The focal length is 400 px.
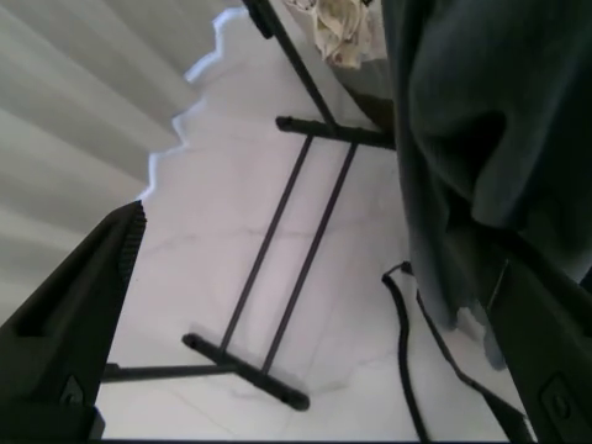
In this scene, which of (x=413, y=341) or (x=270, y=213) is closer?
(x=413, y=341)

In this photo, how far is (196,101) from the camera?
1.388m

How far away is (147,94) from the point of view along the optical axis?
124.6cm

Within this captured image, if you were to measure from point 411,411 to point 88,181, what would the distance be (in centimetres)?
107.5

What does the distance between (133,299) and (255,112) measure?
0.719 m

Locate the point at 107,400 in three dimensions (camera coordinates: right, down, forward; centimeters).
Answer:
(-56.5, 53.7, 115.3)

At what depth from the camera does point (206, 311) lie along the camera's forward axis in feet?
3.748

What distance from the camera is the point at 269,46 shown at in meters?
1.359

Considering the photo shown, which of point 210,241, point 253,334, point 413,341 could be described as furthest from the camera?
point 210,241

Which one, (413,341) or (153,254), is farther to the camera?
(153,254)

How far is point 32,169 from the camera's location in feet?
3.372

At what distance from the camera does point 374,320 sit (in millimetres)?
976

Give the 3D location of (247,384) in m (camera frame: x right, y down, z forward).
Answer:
(-0.128, 0.423, 1.033)

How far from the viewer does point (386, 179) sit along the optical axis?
1.084 metres

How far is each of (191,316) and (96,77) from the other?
728 mm

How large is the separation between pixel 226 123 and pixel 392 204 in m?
0.624

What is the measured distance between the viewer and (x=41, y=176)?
105.3 centimetres

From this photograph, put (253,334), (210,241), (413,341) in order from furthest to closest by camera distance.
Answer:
(210,241), (253,334), (413,341)

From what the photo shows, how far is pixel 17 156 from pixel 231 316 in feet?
2.324

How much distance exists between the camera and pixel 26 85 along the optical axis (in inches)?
37.28

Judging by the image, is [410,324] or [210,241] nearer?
[410,324]

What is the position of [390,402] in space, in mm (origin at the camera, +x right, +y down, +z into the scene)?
(210, 406, 912)

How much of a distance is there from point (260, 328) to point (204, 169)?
1.834 feet
